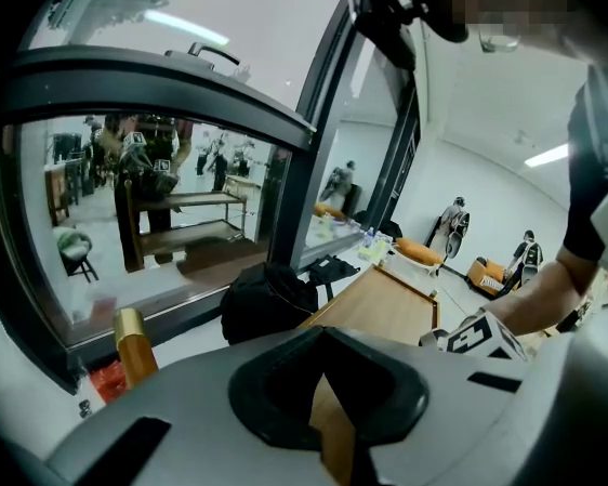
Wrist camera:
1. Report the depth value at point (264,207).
67.2 cm
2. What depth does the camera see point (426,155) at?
222.5 cm
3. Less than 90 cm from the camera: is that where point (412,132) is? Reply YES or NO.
NO
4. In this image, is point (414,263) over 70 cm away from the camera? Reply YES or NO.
YES
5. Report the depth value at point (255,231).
70.0 cm
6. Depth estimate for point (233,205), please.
56.2 cm
